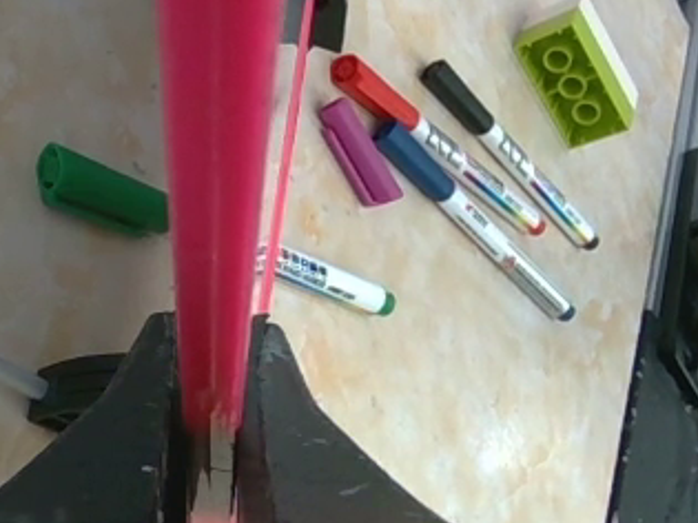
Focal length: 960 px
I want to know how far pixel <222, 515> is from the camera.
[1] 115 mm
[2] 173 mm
[1]
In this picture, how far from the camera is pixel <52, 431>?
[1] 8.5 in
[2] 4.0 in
[1]
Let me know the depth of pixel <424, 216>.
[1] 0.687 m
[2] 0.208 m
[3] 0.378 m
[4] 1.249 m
[3]
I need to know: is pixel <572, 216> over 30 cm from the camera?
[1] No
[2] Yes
[2]
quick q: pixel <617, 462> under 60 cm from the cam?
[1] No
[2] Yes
[2]
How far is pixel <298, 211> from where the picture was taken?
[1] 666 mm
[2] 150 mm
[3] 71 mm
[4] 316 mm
[4]
